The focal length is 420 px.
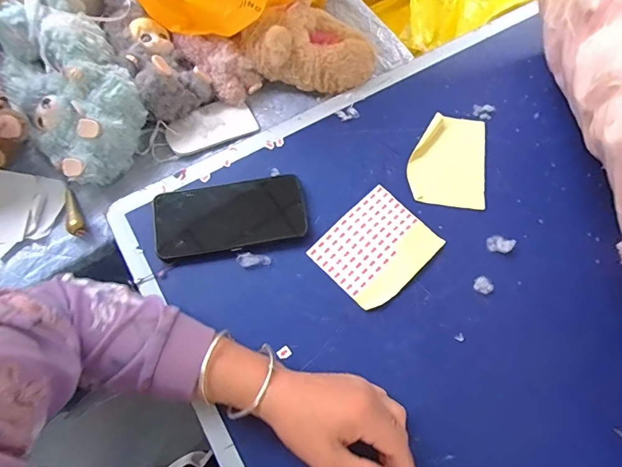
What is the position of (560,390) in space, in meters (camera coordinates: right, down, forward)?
(0.247, 0.156, 0.419)

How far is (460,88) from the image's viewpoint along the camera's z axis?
1.798 feet

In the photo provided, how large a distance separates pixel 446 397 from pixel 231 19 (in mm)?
493

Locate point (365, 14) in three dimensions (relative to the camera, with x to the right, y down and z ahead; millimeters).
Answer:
(80, -320, 618)

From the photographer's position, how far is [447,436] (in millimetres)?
408

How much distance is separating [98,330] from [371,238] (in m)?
0.283

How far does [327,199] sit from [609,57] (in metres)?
0.290

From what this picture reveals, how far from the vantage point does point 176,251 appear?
1.467 ft

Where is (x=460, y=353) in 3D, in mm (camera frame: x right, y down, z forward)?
(153, 123, 433)

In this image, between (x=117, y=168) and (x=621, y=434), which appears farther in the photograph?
(x=117, y=168)

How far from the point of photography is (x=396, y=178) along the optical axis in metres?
0.502

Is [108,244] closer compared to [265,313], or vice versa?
[265,313]

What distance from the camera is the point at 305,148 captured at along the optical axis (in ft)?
1.672

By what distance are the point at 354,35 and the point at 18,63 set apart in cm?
43.0

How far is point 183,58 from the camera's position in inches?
21.35

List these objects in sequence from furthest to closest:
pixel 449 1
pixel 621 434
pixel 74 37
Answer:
pixel 449 1, pixel 74 37, pixel 621 434

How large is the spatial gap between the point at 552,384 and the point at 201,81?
0.520m

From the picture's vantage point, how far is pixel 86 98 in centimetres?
46.6

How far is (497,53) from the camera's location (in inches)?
22.27

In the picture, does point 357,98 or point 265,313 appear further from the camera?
point 357,98

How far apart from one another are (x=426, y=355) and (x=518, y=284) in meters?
0.131

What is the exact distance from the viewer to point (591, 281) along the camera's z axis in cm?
46.2

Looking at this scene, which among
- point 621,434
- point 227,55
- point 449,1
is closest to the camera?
point 621,434
